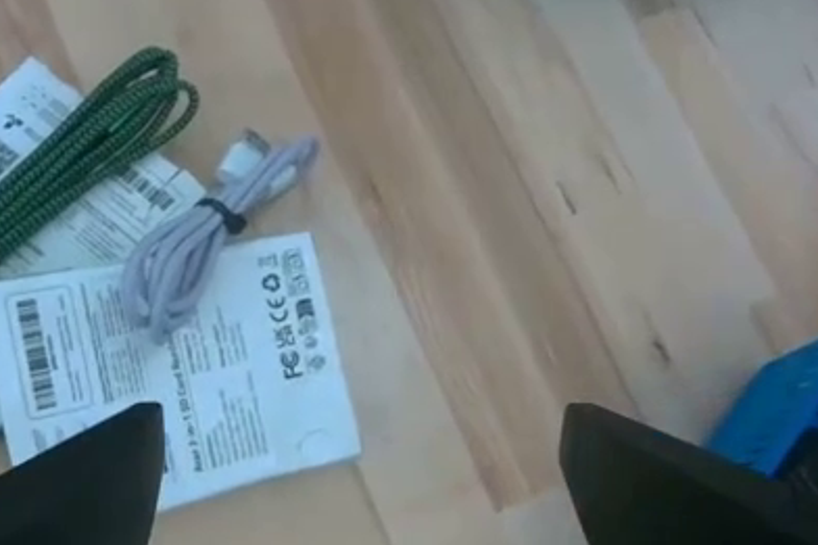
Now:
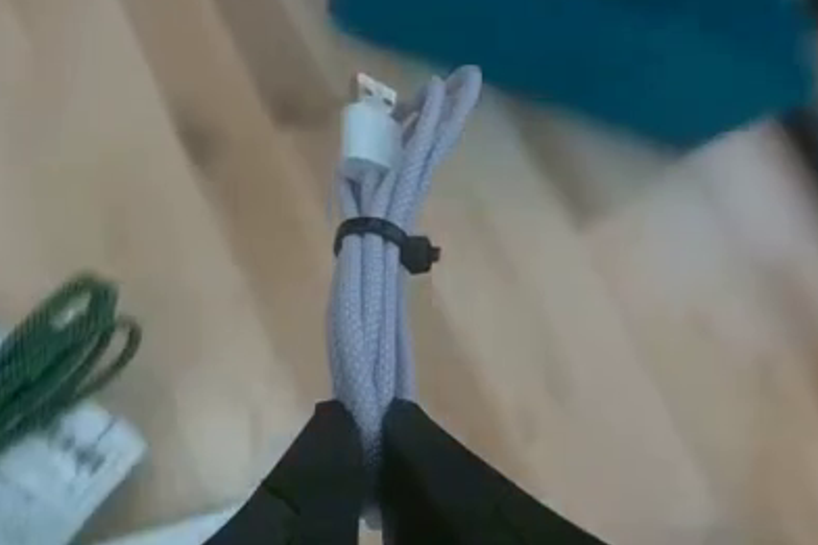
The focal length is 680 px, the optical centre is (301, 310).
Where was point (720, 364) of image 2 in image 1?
[797, 154]
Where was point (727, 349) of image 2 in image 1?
[807, 139]
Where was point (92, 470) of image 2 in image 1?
[163, 208]
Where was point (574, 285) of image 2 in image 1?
[634, 73]
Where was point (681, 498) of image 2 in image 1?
[733, 276]
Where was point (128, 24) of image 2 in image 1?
out of view
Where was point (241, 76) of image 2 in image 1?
out of view
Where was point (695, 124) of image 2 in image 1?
out of view
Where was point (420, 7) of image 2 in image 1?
out of view
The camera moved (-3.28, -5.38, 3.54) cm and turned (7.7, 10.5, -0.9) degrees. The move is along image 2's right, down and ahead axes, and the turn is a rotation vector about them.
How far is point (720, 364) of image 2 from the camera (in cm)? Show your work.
Same point in image 1: (797, 154)
Lens distortion: small
With the camera's turn undone = (797, 154) rotated by (-7.7, -10.5, 0.9) degrees = (621, 265)
Parallax in x = 621 - 720 = -99 px
Pixels from centre = 621 - 301 = 320 px
Depth = (focal length * move right - pixels from centre * move ahead) / parallax = (680 * (-3.28) - 320 * 3.54) / (-99) = (-2230.4 - 1132.8) / (-99) = -3363.2 / (-99) = 34.0 cm
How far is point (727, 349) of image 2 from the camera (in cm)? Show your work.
Same point in image 1: (807, 139)
Lens distortion: small
With the camera's turn undone = (807, 139) rotated by (-7.7, -10.5, 0.9) degrees = (628, 252)
Parallax in x = 628 - 727 = -99 px
Pixels from centre = 628 - 301 = 327 px
Depth = (focal length * move right - pixels from centre * move ahead) / parallax = (680 * (-3.28) - 327 * 3.54) / (-99) = (-2230.4 - 1157.58) / (-99) = -3387.98 / (-99) = 34.2 cm
